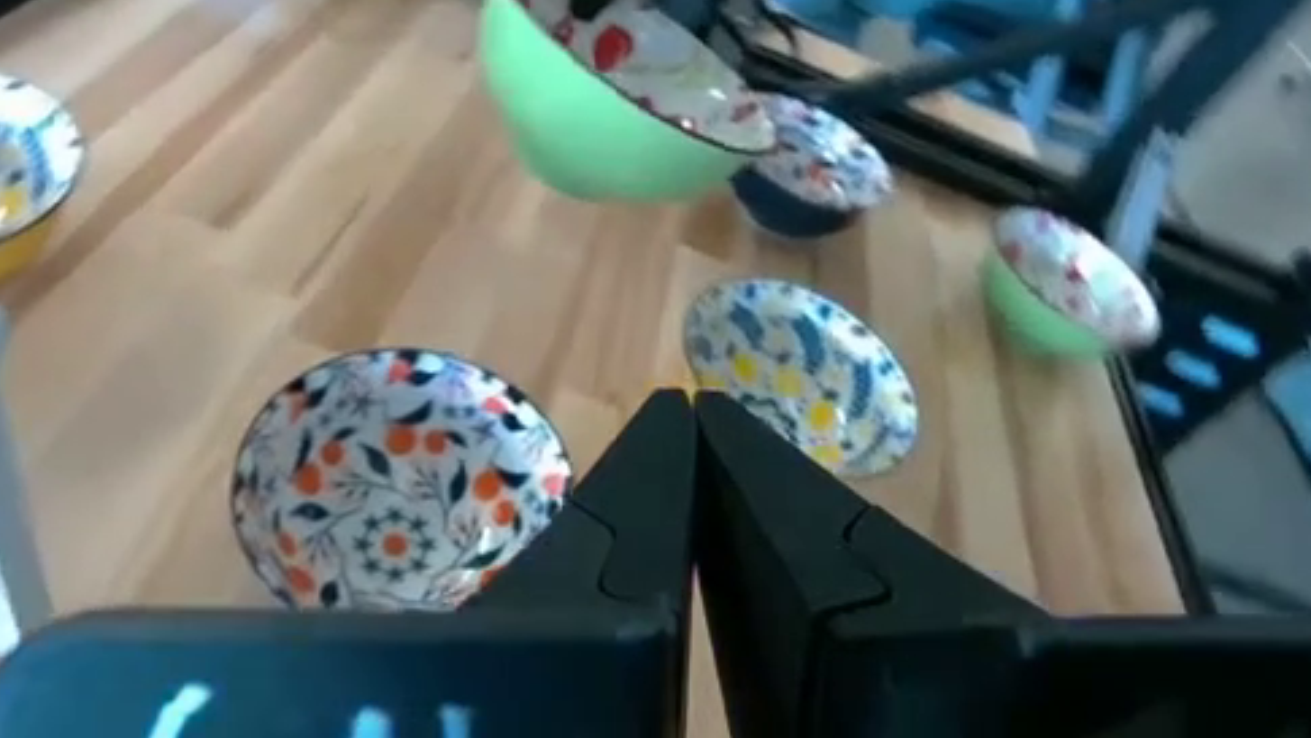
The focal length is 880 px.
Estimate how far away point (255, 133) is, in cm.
49.1
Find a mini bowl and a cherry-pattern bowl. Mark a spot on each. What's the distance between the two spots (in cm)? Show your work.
Mini bowl: pixel (782, 347), depth ≈ 47.3 cm
Cherry-pattern bowl: pixel (1106, 314), depth ≈ 59.5 cm
Difference in the image plane ≈ 24.5 cm
Depth difference = 59.5 - 47.3 = 12.2 cm
Total distance = √(difference in the image plane² + depth difference²) = √(24.5² + 12.2²) = 27.4 cm
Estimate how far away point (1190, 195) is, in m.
2.602
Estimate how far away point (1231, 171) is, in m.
2.839
